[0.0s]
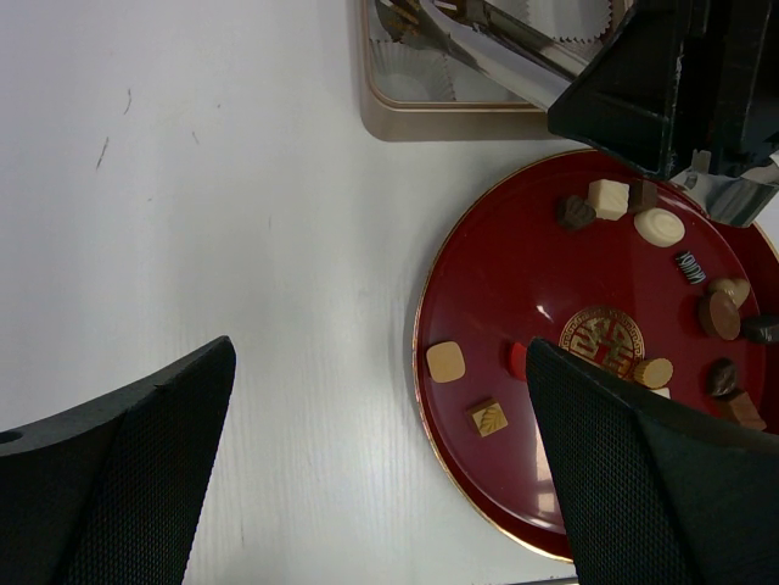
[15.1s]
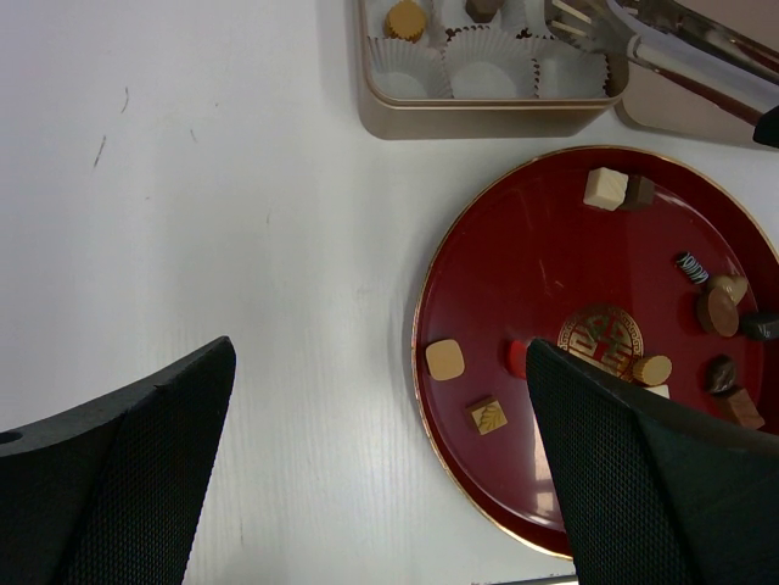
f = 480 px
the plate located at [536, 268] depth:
362 mm
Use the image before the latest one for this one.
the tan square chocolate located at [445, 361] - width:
26 mm
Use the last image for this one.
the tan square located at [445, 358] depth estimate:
340 mm
